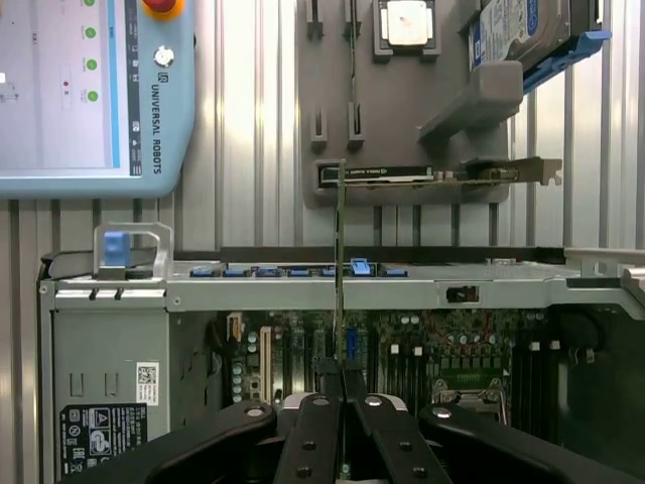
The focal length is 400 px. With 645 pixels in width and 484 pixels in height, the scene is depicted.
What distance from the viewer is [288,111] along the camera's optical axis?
39.4 cm

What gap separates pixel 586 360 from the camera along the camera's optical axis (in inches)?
13.95

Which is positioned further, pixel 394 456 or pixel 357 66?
pixel 357 66

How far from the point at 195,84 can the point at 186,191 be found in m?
0.100

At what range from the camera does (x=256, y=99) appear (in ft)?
1.288

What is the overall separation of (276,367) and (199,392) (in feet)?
0.308

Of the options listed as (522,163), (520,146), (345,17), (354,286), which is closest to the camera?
(354,286)

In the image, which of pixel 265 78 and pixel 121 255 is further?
pixel 265 78

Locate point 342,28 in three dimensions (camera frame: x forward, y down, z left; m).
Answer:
(0.388, -0.214, -0.020)

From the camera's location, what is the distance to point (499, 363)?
384 millimetres

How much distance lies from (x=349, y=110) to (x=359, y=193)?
7.8 cm

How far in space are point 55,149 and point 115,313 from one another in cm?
22.0

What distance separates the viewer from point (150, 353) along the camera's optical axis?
0.757ft

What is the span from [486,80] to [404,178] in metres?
0.093

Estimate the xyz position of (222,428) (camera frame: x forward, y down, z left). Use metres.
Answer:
(0.090, 0.042, 0.023)

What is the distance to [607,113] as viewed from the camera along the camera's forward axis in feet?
1.351

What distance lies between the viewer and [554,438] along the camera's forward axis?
390 millimetres

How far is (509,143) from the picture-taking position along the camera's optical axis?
40.7 centimetres

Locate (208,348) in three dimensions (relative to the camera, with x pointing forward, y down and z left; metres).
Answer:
(0.324, 0.083, 0.093)

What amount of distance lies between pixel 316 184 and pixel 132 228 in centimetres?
15.8

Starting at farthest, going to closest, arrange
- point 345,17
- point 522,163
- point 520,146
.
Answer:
1. point 520,146
2. point 345,17
3. point 522,163

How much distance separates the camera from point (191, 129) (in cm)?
36.5

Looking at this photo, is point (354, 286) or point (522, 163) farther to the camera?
point (522, 163)
